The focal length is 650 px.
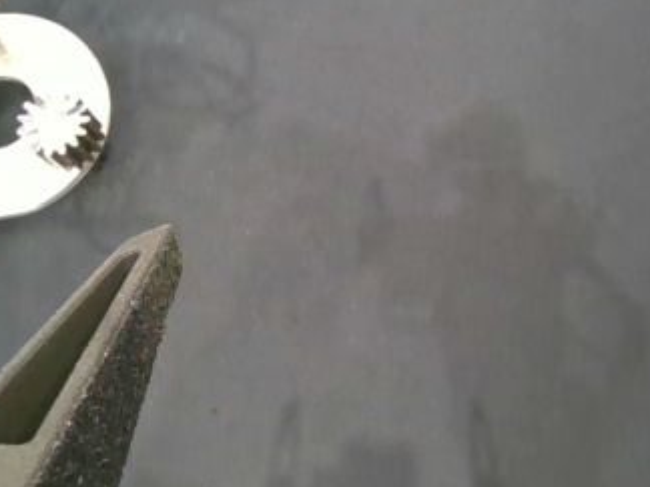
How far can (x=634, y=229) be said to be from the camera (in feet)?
1.28

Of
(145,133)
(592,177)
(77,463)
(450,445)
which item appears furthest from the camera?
(145,133)

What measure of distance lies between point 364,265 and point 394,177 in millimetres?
60

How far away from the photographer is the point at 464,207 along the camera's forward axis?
1.318ft

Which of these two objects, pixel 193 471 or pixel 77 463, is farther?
pixel 193 471

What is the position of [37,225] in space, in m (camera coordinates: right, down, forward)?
(-0.177, -0.011, 0.415)

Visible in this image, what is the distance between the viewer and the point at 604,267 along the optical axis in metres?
0.39

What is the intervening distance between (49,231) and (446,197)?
24.6 centimetres

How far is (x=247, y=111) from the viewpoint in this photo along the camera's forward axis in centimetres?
42.8

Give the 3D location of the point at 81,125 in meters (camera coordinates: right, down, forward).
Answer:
(-0.142, -0.069, 0.396)

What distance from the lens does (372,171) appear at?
412 mm

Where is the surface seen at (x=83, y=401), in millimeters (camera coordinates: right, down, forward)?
(-31, 21, 86)

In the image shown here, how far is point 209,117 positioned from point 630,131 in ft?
0.89

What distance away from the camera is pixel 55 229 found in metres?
0.41

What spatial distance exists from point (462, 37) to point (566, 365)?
0.22 m

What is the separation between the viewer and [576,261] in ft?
1.27

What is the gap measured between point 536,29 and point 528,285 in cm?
17.6

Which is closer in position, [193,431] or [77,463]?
[77,463]

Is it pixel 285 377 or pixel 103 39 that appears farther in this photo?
pixel 103 39

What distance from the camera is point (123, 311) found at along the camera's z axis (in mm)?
101

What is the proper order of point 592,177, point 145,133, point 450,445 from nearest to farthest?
point 450,445, point 592,177, point 145,133

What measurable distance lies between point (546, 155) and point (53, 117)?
300 mm

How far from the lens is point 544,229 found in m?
0.39
